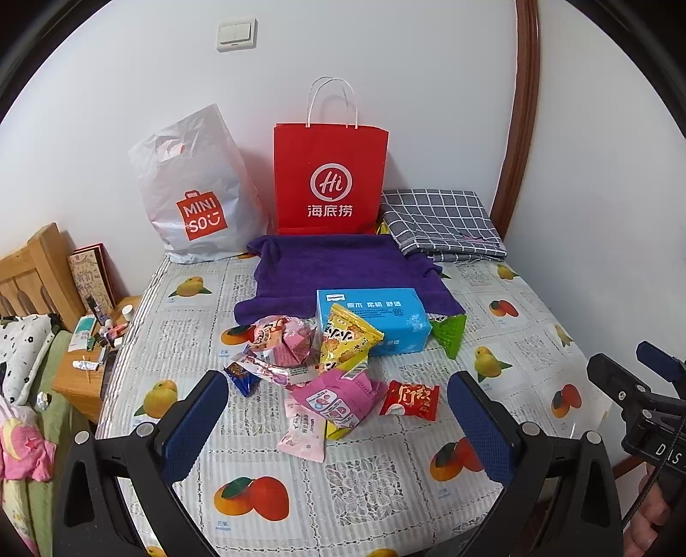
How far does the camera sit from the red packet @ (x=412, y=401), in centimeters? Roughly 28.9 cm from the viewpoint.
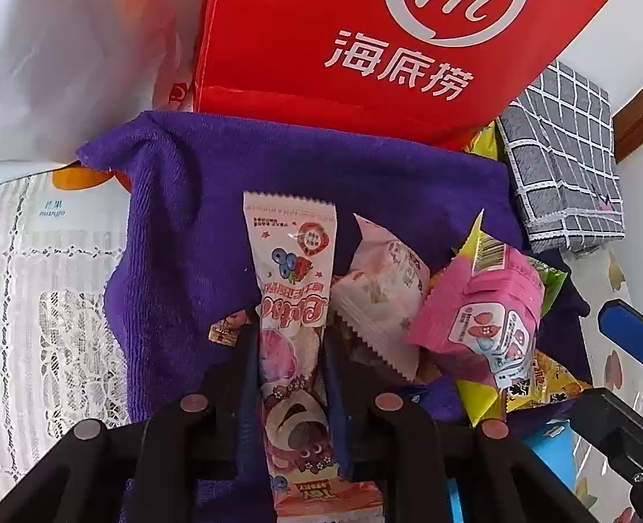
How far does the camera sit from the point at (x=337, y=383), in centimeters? Roughly 8.8 cm from the viewpoint.
